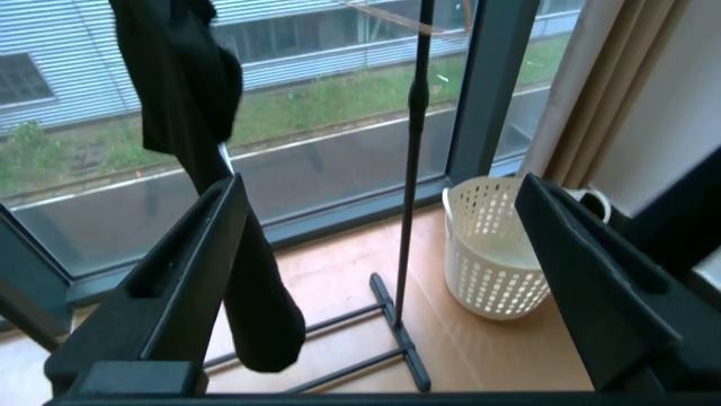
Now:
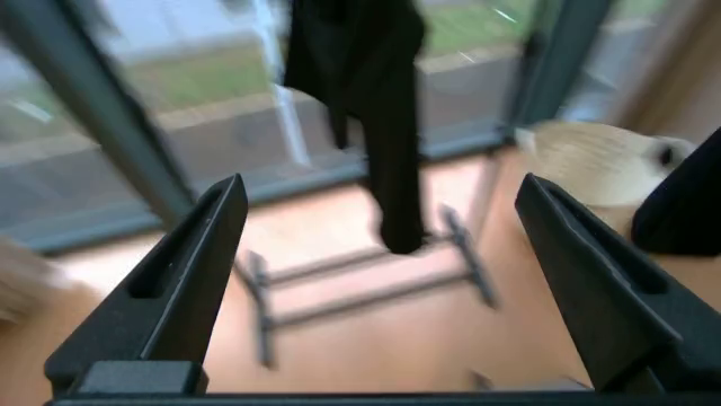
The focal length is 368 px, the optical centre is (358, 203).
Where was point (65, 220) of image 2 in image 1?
out of view
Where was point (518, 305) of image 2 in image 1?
[454, 381]
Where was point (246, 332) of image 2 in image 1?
out of view
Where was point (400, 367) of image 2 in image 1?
out of view
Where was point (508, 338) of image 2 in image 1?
out of view
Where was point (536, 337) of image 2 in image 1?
out of view
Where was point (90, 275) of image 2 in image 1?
out of view
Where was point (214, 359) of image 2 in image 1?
out of view
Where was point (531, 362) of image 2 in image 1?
out of view
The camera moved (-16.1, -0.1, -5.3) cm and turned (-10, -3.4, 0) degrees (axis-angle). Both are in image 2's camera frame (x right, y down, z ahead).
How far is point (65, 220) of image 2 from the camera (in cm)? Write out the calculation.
In image 1: out of view, so can't triangulate
Estimated depth: about 128.6 cm
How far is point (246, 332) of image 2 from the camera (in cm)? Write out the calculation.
In image 1: out of view, so can't triangulate
Estimated depth: about 114.2 cm
